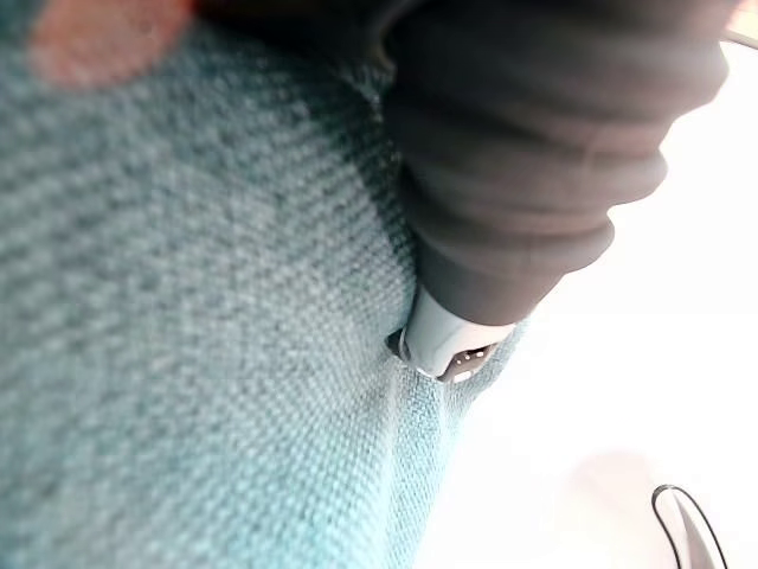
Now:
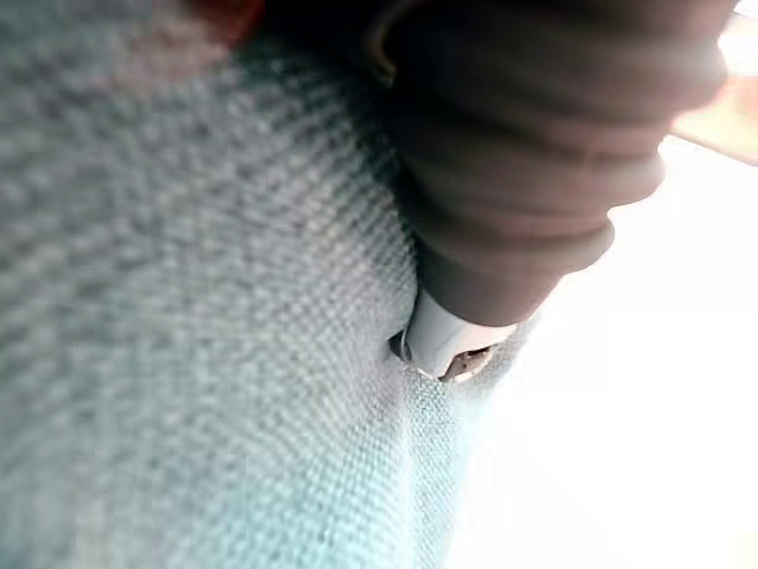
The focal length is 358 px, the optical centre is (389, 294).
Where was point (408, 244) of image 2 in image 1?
moved
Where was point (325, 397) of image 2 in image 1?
moved
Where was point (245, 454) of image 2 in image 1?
moved
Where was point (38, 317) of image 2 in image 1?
moved
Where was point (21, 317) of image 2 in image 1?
moved
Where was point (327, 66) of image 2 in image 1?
moved
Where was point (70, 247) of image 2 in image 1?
moved
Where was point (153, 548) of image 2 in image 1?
moved
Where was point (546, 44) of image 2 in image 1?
on the gripper
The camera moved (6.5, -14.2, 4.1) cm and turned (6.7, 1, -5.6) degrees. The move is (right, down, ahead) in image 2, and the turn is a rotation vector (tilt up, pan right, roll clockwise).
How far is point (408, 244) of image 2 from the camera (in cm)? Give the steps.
Match in image 1: it moved, so can't triangulate
Estimated depth ≈ 7.7 cm
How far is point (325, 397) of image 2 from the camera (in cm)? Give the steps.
Match in image 1: it moved, so can't triangulate
Estimated depth ≈ 7.5 cm
